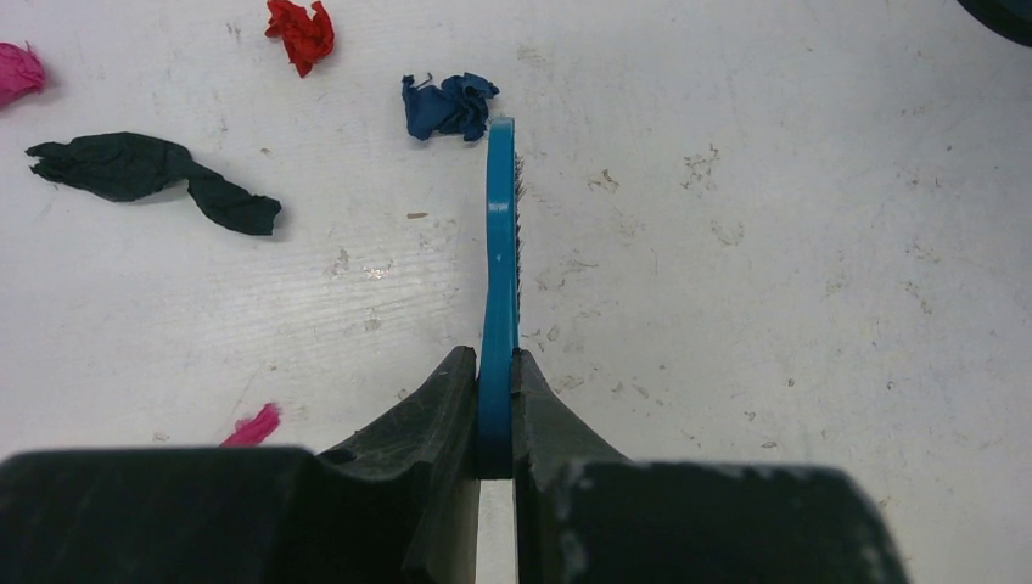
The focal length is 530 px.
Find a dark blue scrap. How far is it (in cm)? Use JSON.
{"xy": [446, 110], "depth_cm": 31.5}
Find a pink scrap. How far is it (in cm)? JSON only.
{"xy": [256, 426], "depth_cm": 30.2}
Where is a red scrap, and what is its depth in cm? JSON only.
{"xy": [306, 33], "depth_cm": 29.7}
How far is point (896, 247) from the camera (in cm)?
37.8
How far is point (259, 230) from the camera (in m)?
0.295
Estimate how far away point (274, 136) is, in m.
0.316
